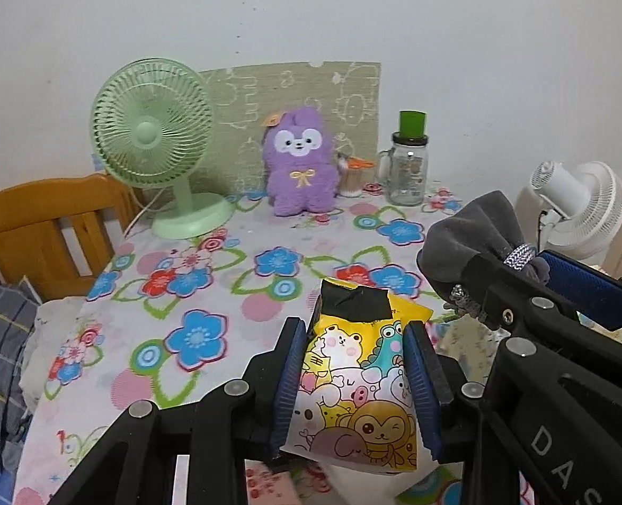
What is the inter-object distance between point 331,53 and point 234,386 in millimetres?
683

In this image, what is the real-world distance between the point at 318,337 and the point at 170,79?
45.4cm

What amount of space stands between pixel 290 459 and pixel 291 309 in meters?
0.196

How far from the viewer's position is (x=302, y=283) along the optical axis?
448mm

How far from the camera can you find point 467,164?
74.5 centimetres

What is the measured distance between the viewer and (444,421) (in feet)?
0.214

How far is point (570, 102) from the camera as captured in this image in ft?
2.124

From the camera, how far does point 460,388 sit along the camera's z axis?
2.81 inches

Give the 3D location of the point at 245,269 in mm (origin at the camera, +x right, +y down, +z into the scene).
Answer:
(-100, 25, 487)

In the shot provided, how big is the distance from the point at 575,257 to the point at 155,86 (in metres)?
0.976

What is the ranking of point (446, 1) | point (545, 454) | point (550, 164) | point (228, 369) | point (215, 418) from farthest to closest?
point (550, 164), point (446, 1), point (228, 369), point (215, 418), point (545, 454)

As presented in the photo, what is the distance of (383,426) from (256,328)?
0.302 meters

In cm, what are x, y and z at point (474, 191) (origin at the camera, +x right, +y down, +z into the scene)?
(43.6, -16.3, 78.8)

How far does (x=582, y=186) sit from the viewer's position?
0.608 m

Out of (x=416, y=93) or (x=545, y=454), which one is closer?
(x=545, y=454)

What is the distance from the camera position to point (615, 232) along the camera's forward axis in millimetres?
522

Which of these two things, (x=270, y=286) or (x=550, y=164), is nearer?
(x=270, y=286)

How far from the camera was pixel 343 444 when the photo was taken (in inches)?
3.68

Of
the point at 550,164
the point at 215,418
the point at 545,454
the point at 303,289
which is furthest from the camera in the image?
the point at 550,164

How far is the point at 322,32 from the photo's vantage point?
0.562m

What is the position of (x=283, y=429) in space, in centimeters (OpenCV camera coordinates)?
(-0.9, 4.7, 7.9)

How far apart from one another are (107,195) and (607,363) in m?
0.835

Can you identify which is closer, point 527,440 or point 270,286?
point 527,440
